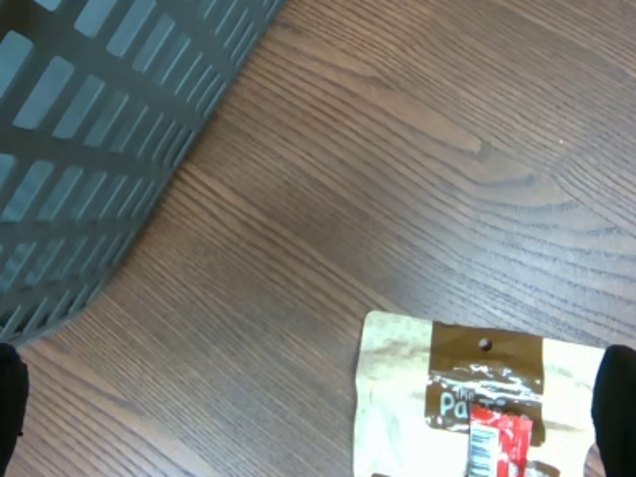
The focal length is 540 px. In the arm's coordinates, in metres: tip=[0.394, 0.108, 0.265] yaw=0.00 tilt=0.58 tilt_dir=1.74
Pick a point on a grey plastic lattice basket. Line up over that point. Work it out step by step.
Grey plastic lattice basket: pixel (20, 25)
Where the gripper would land: (346, 279)
Offset right in the image ~ -0.079 m
Offset up in the image ~ 0.081 m
Image right, in the arm's axes = (cos(yaw), sin(yaw)) = (cos(0.00), sin(0.00)) = (1.000, 0.000)
Image up, in the arm's axes = (-sin(yaw), cos(yaw)) = (0.000, 1.000)
Move = offset right * image right + offset up * image up = -0.079 * (1.000, 0.000) + 0.081 * (0.000, 1.000) = (-0.079, 0.081) m
Goal = tip + move = (0.394, 0.108) + (-0.079, 0.081) = (0.315, 0.189) m
Distance to move = sqrt((-0.079)**2 + 0.081**2) = 0.113 m
Lined up to begin with (within 0.02 m)? 0.113 >= 0.02, so no
